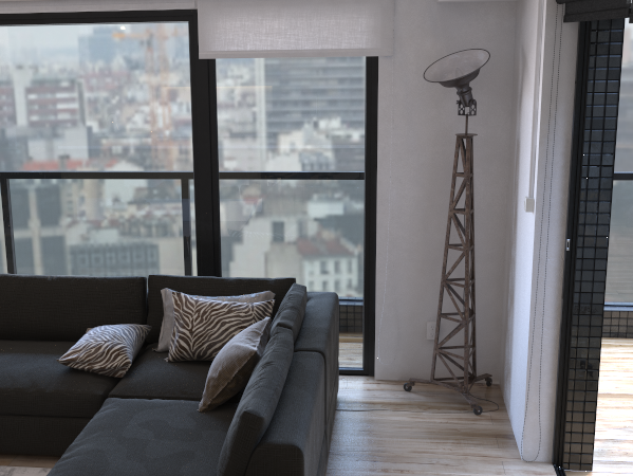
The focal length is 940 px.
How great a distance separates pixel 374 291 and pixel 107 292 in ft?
4.87

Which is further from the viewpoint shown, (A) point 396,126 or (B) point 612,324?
(B) point 612,324

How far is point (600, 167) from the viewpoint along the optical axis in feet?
13.2

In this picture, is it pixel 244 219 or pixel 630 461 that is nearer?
pixel 630 461

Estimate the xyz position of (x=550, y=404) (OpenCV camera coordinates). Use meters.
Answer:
(1.04, 0.75, 4.24)

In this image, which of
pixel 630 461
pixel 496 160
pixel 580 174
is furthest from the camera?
pixel 496 160

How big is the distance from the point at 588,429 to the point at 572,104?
145cm

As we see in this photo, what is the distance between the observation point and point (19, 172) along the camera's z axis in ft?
17.5

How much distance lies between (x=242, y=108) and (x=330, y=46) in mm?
595

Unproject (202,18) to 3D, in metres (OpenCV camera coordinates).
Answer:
(-0.61, -1.16, 4.98)

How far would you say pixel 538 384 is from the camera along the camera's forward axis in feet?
13.9

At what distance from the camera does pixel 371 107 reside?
5069 millimetres

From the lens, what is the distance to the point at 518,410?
4469 mm

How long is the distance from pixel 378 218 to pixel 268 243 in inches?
25.4

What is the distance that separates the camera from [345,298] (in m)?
5.33

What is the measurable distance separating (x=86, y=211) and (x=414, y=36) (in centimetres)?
208

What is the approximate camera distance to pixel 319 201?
17.2 feet

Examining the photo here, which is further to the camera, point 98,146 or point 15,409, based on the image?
point 98,146

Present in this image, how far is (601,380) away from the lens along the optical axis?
5.43 m

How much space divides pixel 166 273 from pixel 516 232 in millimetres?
1993

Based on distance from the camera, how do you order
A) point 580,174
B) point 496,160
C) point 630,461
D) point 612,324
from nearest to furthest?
point 580,174, point 630,461, point 496,160, point 612,324

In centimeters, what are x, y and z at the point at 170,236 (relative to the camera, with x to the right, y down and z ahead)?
(-84, -1, 534)

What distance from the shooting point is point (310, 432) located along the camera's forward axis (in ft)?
10.9
